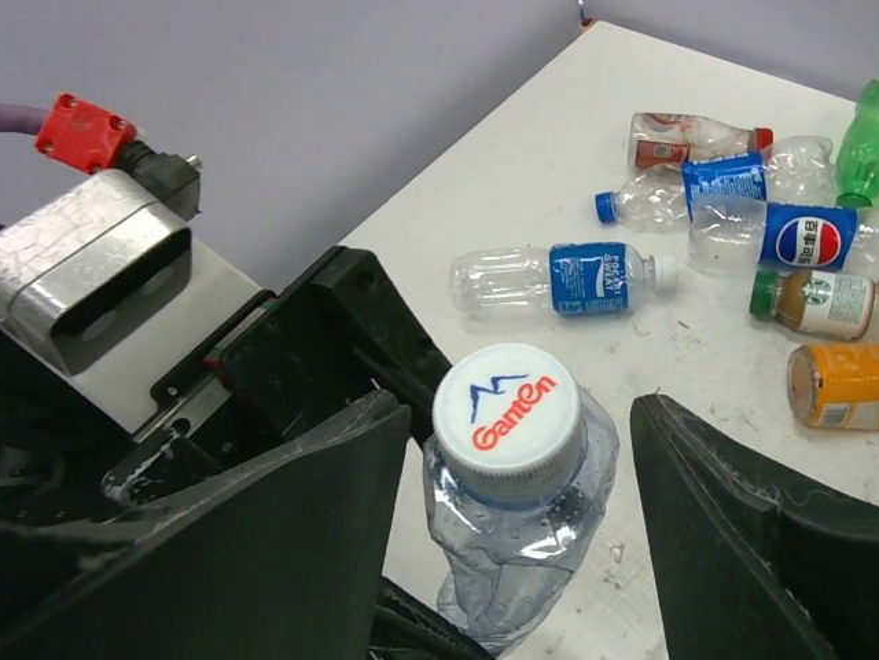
[request] Moving sideways at a steady speed, the blue-labelled bottle at [574, 278] would exit the picture quickest by heading which way, right or left?
[reply] right
[request] Discarding the one that sits lower in the picture, which of the orange bottle at [861, 385] or the Pepsi bottle at [870, 241] is kept?
[reply] the Pepsi bottle
[request] Is it untrue that the blue-labelled bottle at [574, 278] is not left of the Pepsi bottle at [870, 241]?
[reply] yes
[request] Is the Pepsi bottle at [870, 241] closer to the image's right edge than to its left edge?
[reply] yes
